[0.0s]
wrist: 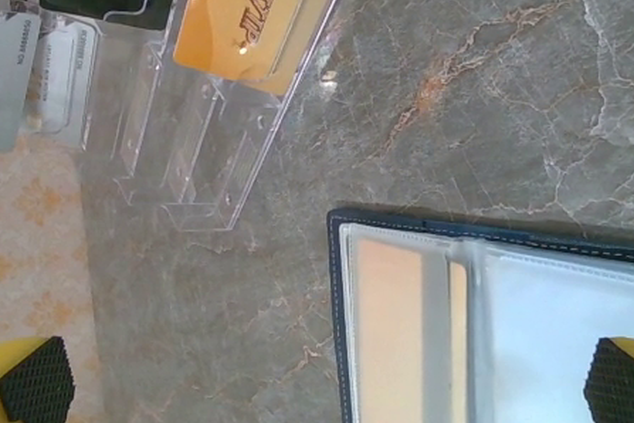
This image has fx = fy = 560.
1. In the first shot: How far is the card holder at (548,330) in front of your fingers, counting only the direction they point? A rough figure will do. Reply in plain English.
Approx. 5 centimetres.
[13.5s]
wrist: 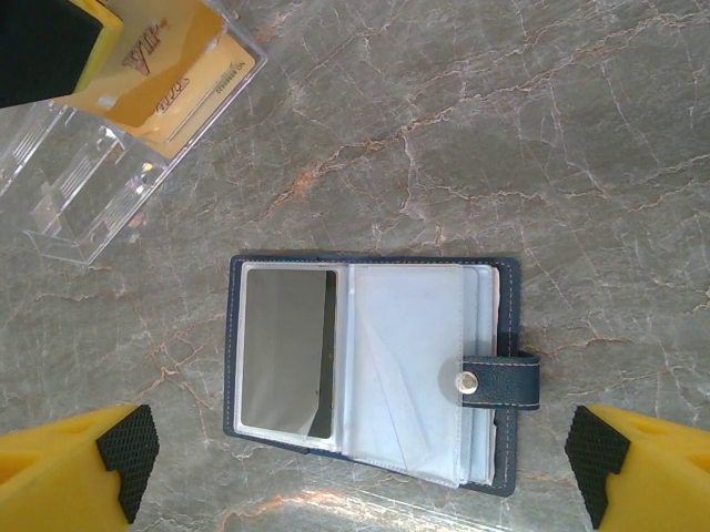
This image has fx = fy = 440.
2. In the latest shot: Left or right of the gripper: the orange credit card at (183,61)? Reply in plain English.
Easy: left.
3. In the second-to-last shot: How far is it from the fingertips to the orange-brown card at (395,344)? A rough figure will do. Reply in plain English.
12 centimetres from the fingertips.
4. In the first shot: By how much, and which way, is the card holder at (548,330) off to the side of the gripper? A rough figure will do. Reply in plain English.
6 centimetres to the right, more or less.
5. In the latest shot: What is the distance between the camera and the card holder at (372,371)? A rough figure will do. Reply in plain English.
It's roughly 21 centimetres from the lens.
